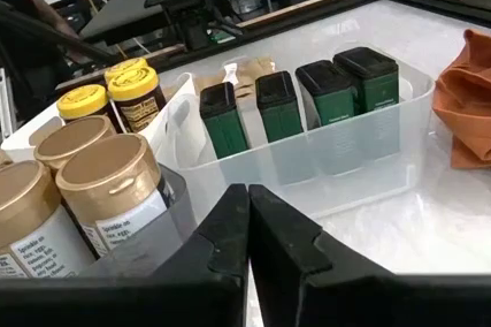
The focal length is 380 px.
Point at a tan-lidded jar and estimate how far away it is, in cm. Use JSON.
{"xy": [114, 190], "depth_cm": 20.5}
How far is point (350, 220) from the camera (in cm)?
28.1
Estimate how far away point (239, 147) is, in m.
0.322
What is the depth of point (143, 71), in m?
0.368
